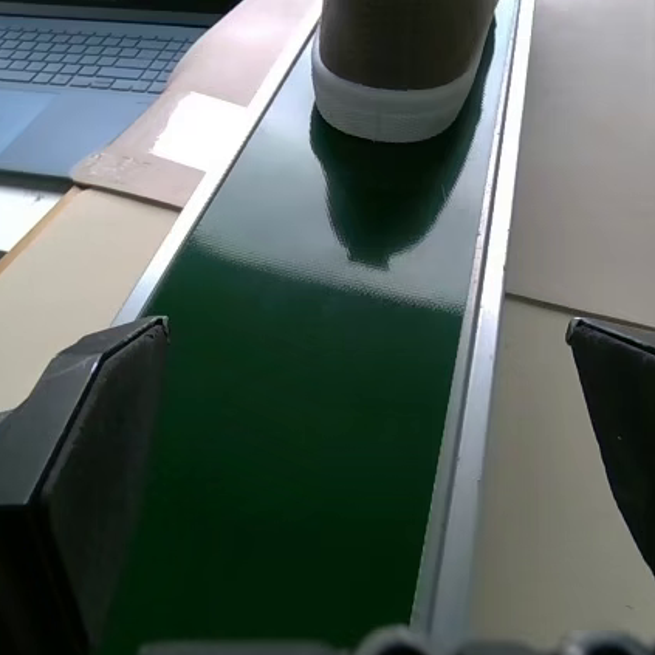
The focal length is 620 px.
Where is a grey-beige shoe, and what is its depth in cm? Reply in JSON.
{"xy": [411, 16], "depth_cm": 19.4}
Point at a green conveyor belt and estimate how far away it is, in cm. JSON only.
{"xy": [304, 400], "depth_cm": 15.2}
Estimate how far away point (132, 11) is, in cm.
58.3
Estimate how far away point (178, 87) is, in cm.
35.7
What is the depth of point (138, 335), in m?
0.092
